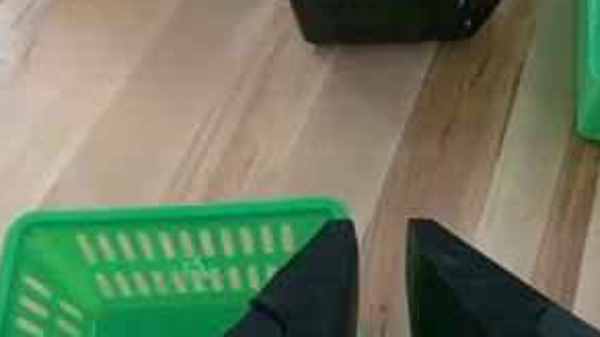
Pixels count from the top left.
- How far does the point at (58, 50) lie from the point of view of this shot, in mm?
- I'd say 327 millimeters.
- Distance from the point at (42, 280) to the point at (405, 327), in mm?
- About 132 millimeters, straight-line.
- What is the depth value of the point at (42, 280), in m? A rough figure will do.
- Roughly 0.23 meters.
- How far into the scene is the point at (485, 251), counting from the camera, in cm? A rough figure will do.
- It's roughly 27 centimeters from the lens.
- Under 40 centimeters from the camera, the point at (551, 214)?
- yep
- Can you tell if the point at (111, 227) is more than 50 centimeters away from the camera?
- nope
